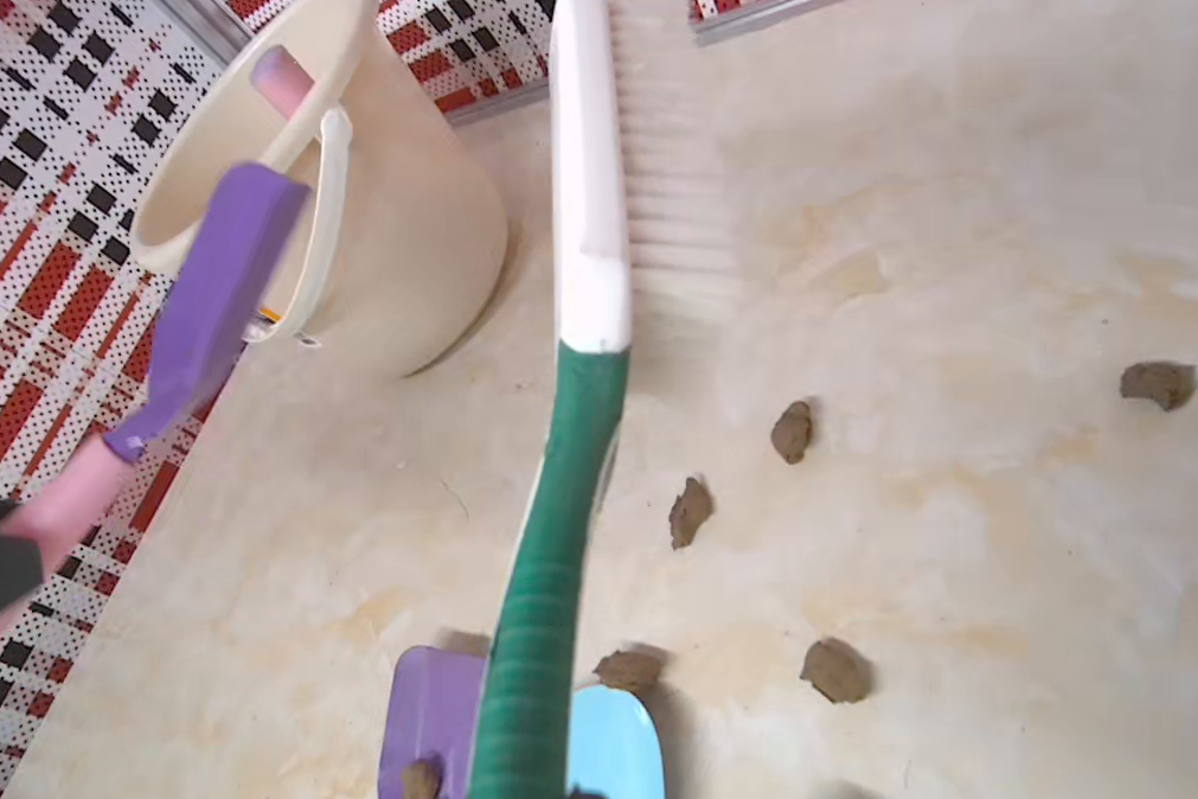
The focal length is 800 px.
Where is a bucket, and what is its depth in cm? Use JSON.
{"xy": [382, 282], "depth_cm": 49.4}
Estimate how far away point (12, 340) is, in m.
0.694
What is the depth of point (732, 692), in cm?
31.8
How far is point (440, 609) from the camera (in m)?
0.444
